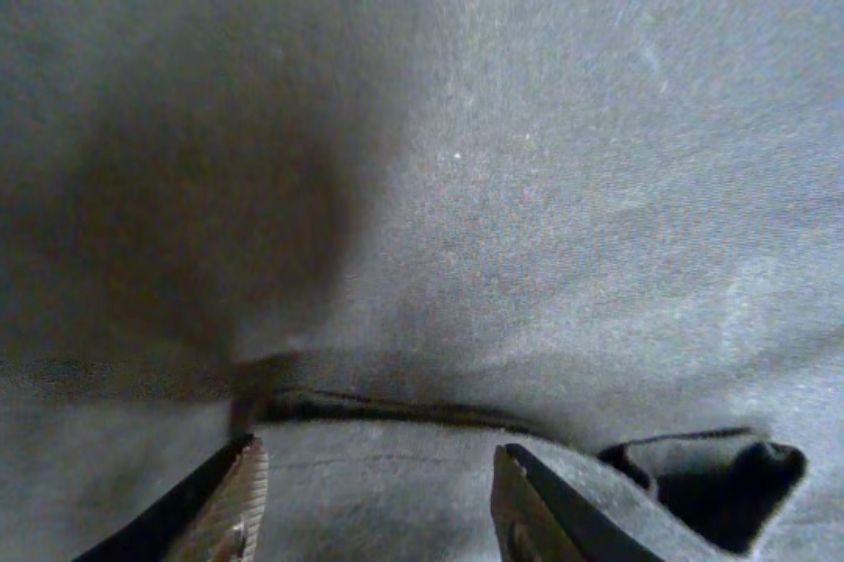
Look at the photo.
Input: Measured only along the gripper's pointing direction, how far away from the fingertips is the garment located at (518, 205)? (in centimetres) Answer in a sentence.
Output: Along where the gripper points, the separation between its tips and the garment located at (518, 205) is 3.7 centimetres.
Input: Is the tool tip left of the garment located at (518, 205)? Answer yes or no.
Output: Yes
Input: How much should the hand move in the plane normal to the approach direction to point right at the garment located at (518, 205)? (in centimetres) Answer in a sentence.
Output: The in-plane displacement from the gripper axis to the garment located at (518, 205) amounts to 3.0 centimetres right and 3.8 centimetres up.
